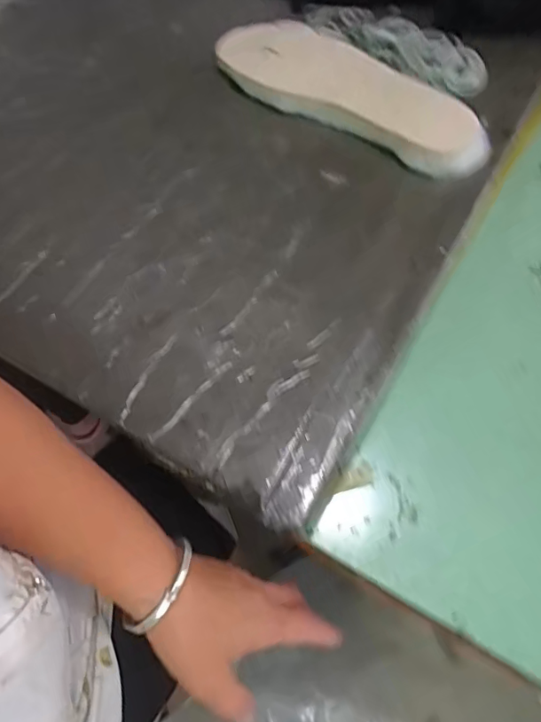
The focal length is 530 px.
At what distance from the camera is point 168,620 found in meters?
0.30

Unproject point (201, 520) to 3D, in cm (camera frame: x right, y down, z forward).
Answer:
(-6.4, 14.9, 49.3)

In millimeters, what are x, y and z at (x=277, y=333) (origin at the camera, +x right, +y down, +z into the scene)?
(5, -21, 393)

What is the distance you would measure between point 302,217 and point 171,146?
0.16m

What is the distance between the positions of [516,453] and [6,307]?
41.5cm

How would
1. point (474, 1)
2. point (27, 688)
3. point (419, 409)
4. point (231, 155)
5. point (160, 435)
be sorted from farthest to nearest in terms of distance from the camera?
point (474, 1) > point (231, 155) > point (419, 409) > point (160, 435) > point (27, 688)

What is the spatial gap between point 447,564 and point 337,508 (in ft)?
0.27

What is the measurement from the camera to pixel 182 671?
1.022 ft

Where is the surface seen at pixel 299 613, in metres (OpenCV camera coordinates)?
(0.020, 0.172, 0.359)

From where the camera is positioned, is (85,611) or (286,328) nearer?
(85,611)

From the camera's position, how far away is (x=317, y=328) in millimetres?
395

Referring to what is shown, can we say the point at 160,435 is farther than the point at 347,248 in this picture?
No

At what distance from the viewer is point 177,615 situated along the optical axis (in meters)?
0.30

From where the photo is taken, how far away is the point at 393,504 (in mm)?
381

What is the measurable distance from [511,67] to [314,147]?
21.3cm

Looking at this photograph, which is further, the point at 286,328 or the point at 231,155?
the point at 231,155

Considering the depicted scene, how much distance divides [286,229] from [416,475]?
22.1 cm

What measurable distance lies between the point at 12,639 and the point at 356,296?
30.4 centimetres

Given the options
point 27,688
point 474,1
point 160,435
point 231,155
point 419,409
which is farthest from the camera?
point 474,1

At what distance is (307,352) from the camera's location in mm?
386

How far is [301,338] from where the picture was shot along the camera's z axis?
39.0 cm

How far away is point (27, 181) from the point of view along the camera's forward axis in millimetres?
474

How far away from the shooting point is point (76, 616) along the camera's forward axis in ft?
1.08
